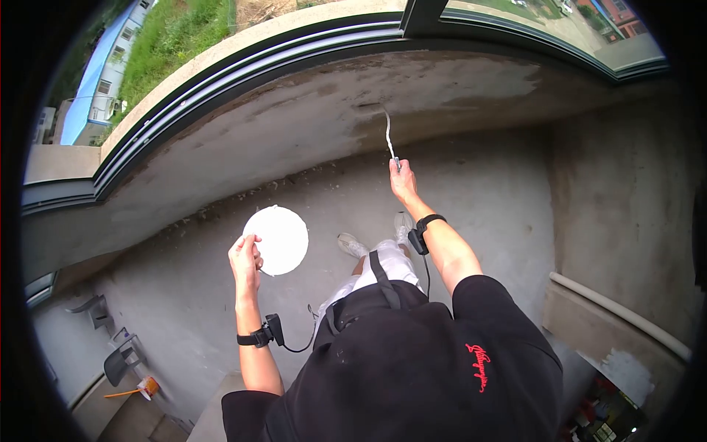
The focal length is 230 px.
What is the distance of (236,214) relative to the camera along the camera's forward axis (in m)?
1.428

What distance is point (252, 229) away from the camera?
53.7cm

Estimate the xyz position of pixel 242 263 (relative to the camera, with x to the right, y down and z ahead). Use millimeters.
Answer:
(-249, 59, 407)

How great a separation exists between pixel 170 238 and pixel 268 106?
1.669 meters

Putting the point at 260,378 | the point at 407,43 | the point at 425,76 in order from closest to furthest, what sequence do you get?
the point at 407,43, the point at 260,378, the point at 425,76

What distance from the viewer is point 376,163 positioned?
1.331 meters

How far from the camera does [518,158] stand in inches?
52.57

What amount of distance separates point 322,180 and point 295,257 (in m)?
0.894

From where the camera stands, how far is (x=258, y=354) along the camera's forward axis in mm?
364

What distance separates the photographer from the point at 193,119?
0.323m

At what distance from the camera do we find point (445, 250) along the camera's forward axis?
43.9 centimetres

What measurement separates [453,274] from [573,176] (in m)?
1.616

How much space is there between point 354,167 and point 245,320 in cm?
113.0

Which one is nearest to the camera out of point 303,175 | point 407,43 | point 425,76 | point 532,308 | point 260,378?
point 407,43

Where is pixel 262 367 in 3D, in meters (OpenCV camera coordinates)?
(-0.204, 0.263, 0.355)

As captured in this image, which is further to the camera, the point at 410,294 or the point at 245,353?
the point at 410,294

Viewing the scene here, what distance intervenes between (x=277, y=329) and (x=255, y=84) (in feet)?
1.632

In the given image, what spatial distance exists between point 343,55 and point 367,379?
0.500 m

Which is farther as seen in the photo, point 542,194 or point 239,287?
point 542,194

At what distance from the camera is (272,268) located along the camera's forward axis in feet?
1.760

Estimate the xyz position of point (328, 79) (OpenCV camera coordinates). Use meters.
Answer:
(-0.079, -0.327, 0.393)

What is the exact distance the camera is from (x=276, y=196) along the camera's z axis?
4.503ft
